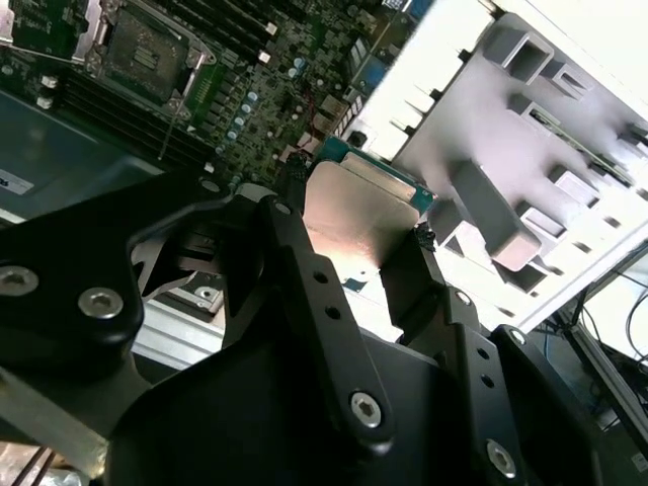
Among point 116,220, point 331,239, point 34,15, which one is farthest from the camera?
point 34,15

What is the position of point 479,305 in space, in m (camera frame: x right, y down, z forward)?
(0.199, 0.081, 0.509)

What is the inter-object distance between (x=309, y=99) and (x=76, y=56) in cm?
19.3

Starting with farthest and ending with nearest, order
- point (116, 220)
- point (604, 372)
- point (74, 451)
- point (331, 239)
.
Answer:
point (604, 372) → point (331, 239) → point (116, 220) → point (74, 451)

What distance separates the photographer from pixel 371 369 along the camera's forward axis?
0.231 feet

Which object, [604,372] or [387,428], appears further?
[604,372]

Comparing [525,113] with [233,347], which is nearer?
[233,347]

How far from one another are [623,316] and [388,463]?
178.3 cm

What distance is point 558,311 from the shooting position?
1270mm

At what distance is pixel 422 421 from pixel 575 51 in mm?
392

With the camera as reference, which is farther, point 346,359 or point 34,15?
point 34,15

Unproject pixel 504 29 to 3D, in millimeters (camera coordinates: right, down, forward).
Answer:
(152, -177, 332)

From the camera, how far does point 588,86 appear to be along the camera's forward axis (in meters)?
0.339

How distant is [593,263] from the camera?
473mm

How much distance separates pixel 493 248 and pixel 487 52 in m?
0.176

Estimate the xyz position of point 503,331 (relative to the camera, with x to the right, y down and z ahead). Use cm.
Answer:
(5.0, 2.5, 11.0)

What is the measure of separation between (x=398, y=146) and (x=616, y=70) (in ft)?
0.660

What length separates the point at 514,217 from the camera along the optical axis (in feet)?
0.993

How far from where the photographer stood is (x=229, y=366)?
6.8 centimetres

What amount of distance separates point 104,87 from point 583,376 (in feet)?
7.187

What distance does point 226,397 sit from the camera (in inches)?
2.46

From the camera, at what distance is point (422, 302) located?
12.6cm

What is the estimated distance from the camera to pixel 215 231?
0.346 ft
